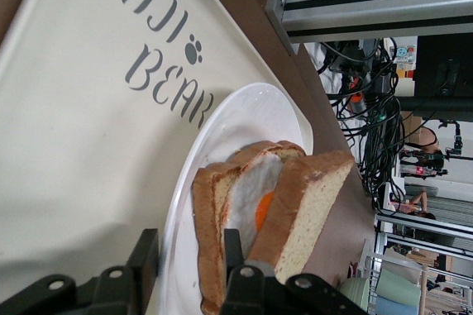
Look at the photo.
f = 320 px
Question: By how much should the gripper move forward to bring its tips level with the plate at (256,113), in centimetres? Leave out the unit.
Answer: 9

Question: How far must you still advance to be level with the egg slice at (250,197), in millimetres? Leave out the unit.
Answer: 66

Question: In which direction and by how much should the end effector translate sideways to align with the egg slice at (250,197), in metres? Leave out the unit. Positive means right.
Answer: 0.04

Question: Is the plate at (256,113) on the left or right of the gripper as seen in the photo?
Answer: right

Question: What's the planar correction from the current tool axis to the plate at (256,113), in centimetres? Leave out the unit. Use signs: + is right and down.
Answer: 5, -6

